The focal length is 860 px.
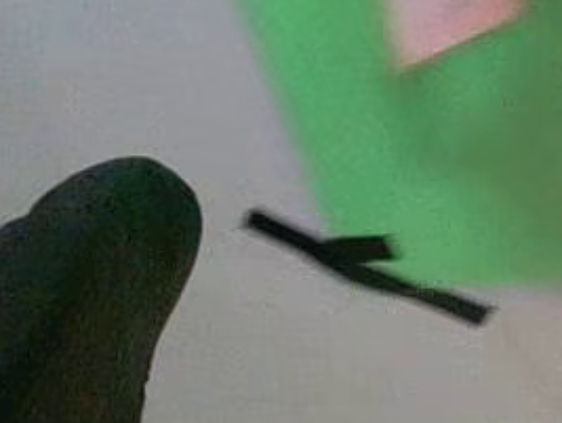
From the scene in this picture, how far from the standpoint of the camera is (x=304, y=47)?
0.36 m

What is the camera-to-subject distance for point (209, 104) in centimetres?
40.2

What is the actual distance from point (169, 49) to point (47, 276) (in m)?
0.32

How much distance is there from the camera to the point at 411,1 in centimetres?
32.5

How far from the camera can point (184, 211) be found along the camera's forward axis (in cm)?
10.1

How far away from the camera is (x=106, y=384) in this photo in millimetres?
78

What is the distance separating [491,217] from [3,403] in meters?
0.35

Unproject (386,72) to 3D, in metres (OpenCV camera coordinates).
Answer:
(0.044, -0.058, 0.354)

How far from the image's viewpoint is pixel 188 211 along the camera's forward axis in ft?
0.34

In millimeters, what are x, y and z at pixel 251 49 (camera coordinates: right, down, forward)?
(-12, -70, 371)

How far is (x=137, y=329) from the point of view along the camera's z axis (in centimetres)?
8.6

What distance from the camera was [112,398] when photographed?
0.08m

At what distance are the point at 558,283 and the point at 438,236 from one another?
0.06m

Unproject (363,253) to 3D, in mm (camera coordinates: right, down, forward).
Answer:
(43, 22, 438)

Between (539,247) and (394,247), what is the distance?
7.3 centimetres

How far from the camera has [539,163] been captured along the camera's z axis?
1.185ft
